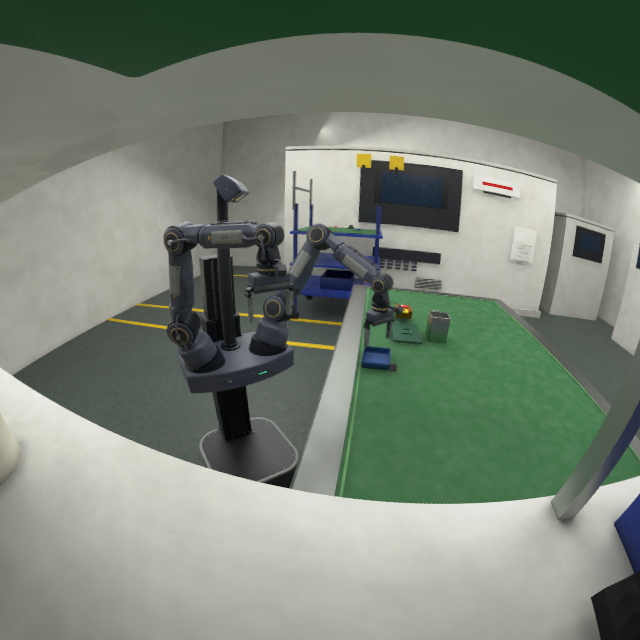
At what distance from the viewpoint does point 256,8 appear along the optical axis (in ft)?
0.275

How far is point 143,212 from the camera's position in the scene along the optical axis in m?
4.152

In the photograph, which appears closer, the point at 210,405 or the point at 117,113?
the point at 117,113

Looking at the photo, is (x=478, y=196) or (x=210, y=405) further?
(x=478, y=196)

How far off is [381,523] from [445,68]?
1.903 ft

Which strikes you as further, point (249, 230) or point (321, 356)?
point (321, 356)

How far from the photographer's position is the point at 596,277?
4.045m

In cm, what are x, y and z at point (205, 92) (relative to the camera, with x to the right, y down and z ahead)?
(-9.8, -19.5, 18.7)

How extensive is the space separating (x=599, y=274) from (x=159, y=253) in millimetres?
8588

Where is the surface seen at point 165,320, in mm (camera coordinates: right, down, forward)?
(-2150, 7, 3735)

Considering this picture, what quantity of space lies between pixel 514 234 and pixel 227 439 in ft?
15.848

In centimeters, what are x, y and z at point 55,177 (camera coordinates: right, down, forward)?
(-327.8, -176.6, 231.0)

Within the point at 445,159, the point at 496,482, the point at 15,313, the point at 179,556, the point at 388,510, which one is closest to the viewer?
the point at 179,556

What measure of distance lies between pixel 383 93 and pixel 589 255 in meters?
6.436

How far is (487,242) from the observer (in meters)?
4.124

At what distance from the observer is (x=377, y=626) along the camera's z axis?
0.777 feet

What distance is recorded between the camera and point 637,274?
2.791 metres

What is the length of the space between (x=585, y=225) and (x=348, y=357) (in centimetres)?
585.6

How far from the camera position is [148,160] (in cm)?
394.6

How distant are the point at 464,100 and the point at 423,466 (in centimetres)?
74.9

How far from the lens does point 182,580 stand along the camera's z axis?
0.922 ft

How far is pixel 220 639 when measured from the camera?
205 millimetres

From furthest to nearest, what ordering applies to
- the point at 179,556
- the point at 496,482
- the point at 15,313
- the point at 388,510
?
the point at 15,313
the point at 496,482
the point at 388,510
the point at 179,556
